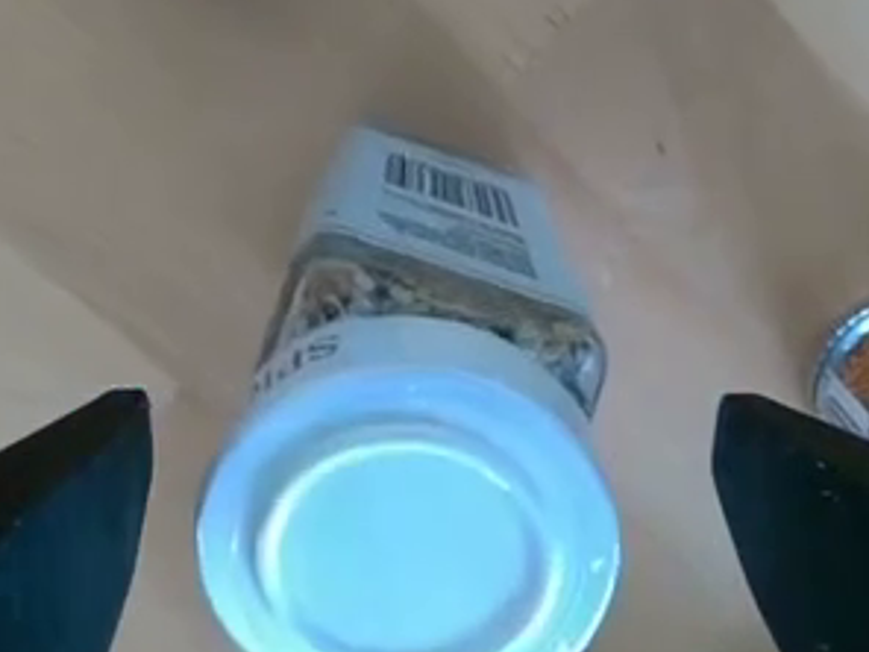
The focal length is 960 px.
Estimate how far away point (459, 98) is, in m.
0.189
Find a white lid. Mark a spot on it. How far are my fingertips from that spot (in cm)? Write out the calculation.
Where the fingertips would meet: at (447, 436), depth ≈ 10.9 cm
White lid: at (406, 530), depth ≈ 9.7 cm
Forward = object depth − fingertip depth = 9.7 − 10.9 = -1.2 cm
Right of the fingertips ≈ -0.5 cm
Down from the fingertips ≈ 0.8 cm
Total distance = √(forward² + right² + down²) = √((-1.2)² + (-0.5)² + 0.8²) = 1.5 cm
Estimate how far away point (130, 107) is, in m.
0.194
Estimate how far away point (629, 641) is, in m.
0.232
